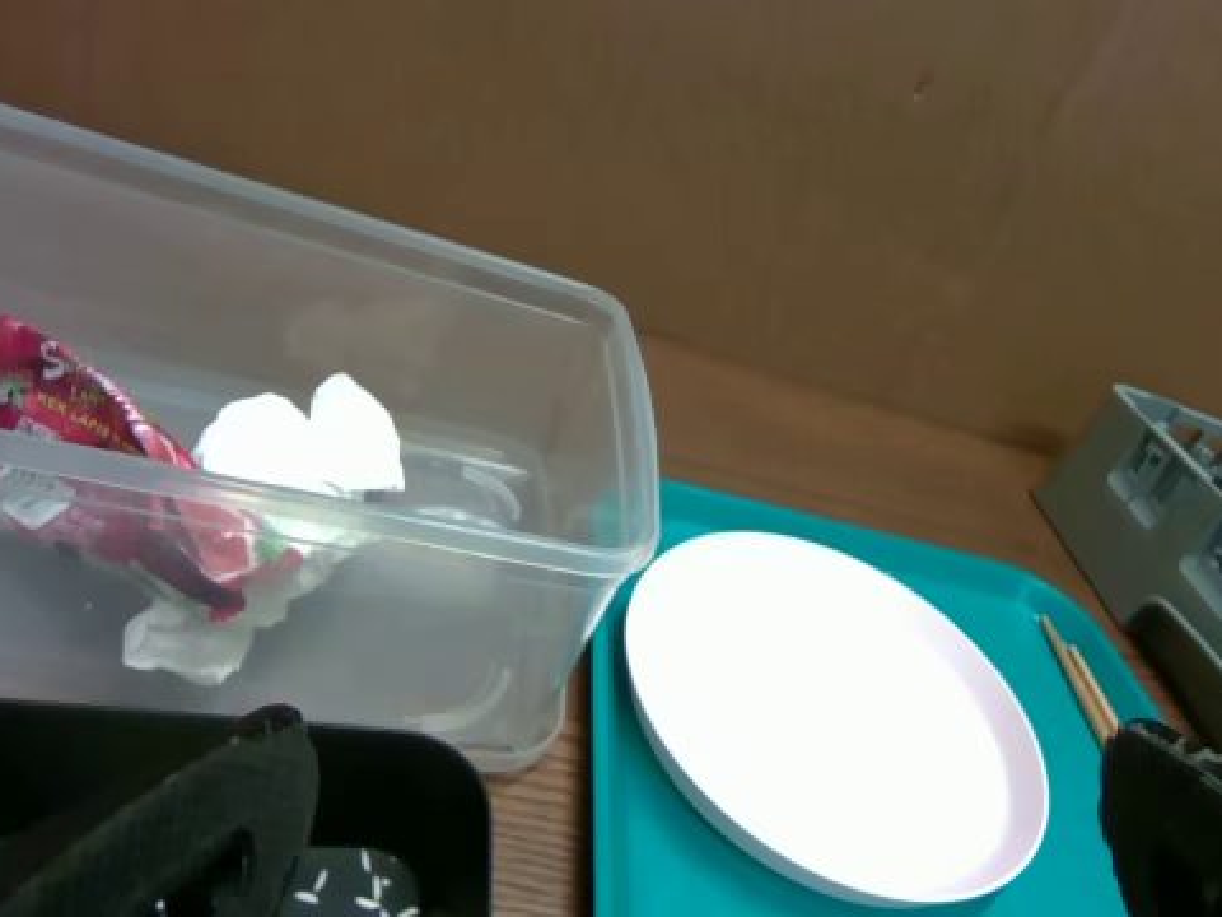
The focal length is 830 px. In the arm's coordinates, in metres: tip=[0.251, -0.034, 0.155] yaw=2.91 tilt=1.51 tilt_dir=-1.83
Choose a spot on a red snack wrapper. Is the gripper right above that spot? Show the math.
Red snack wrapper: pixel (67, 406)
Going straight down, the gripper lands: below the picture
Gap right in the picture: about -0.175 m
Gap up in the picture: about 0.168 m
Picture right, in the arm's axes = (cos(yaw), sin(yaw)) = (cos(2.91), sin(2.91)) = (-0.973, 0.230)
Picture up, in the arm's axes = (-sin(yaw), cos(yaw)) = (-0.230, -0.973)
Move = gap right * picture right + gap up * picture up = -0.175 * (-0.973, 0.230) + 0.168 * (-0.230, -0.973) = (0.132, -0.204) m
New position = tip + move = (0.251, -0.034) + (0.132, -0.204) = (0.383, -0.238) m
Length of the move = sqrt(0.132^2 + (-0.204)^2) = 0.243 m
Lined up (within 0.02 m)? 0.243 >= 0.02, so no
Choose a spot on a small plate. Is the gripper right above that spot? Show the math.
Small plate: pixel (838, 727)
Going straight down, the gripper lands: below the picture
Gap right in the picture: about 0.120 m
Gap up in the picture: about 0.175 m
Picture right, in the arm's axes = (cos(yaw), sin(yaw)) = (cos(2.91), sin(2.91)) = (-0.973, 0.230)
Picture up, in the arm's axes = (-sin(yaw), cos(yaw)) = (-0.230, -0.973)
Move = gap right * picture right + gap up * picture up = 0.120 * (-0.973, 0.230) + 0.175 * (-0.230, -0.973) = (-0.157, -0.143) m
New position = tip + move = (0.251, -0.034) + (-0.157, -0.143) = (0.094, -0.177) m
Length of the move = sqrt((-0.157)^2 + (-0.143)^2) = 0.212 m
Lined up (within 0.02 m)? 0.212 >= 0.02, so no
